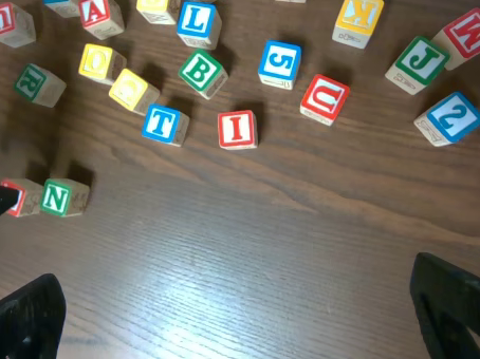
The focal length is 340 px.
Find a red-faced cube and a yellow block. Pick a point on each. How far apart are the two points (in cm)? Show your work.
Red-faced cube: at (239, 137), depth ≈ 28.9 cm
Yellow block: at (363, 6), depth ≈ 27.2 cm
Offset across the image ≈ 14.3 cm
Depth offset = 28.9 − 27.2 = 1.7 cm
Straight-line distance = √(offset across the image² + depth offset²) = √(14.3² + 1.7²) = 14.4 cm
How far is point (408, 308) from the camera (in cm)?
28.5
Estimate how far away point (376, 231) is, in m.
0.29
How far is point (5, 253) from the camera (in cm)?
36.8
